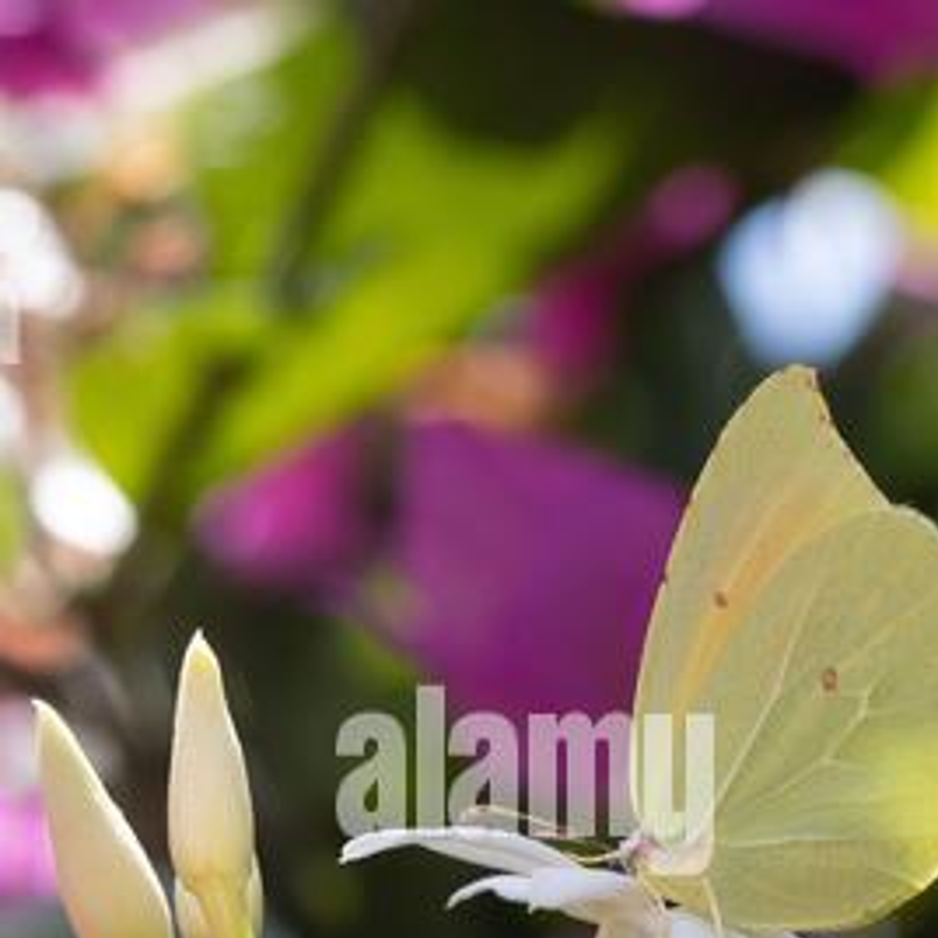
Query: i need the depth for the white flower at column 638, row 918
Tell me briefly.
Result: Its depth is about 28.8 cm.
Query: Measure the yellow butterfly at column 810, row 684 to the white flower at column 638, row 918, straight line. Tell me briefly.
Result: approx 2.1 cm
